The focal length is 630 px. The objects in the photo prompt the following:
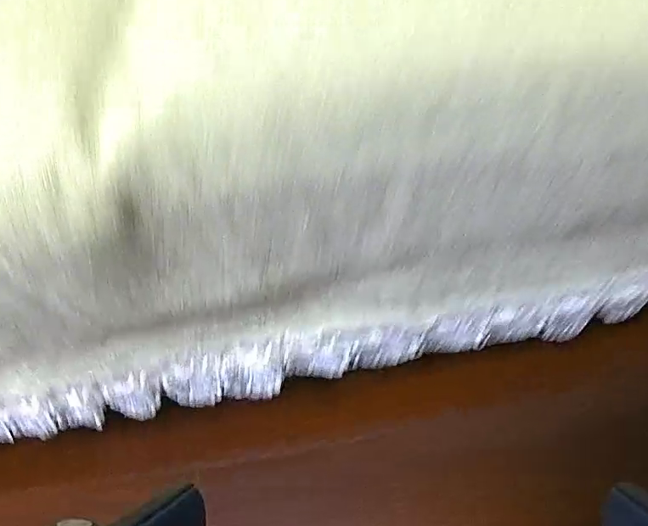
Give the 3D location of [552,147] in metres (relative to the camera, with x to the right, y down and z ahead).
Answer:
(0.117, -0.064, 0.318)

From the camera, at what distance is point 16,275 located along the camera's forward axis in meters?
0.335

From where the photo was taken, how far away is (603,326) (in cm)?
59.1

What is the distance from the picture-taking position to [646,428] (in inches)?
21.18

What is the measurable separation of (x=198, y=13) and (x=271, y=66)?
6.1 cm

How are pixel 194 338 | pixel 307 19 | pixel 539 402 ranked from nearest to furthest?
pixel 307 19
pixel 194 338
pixel 539 402

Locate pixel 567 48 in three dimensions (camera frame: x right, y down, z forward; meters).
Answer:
(0.112, -0.107, 0.280)

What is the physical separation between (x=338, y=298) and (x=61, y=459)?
0.364 metres

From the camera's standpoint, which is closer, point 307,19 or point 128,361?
point 307,19

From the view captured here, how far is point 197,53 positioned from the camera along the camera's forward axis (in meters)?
0.303

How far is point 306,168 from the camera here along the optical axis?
315 millimetres

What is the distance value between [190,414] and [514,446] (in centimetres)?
31.6

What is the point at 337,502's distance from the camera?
0.556m

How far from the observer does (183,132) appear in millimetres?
298

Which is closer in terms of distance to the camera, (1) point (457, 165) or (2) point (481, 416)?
(1) point (457, 165)

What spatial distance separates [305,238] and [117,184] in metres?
0.111

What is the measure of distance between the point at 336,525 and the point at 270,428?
0.114 metres

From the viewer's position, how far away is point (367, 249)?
381 mm

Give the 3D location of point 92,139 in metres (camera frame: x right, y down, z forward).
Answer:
(-0.117, -0.064, 0.302)

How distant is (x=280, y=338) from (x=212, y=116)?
0.217 m

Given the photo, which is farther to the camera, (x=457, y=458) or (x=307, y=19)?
(x=457, y=458)

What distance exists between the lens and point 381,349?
0.492 meters

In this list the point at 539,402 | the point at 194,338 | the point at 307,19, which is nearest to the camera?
the point at 307,19
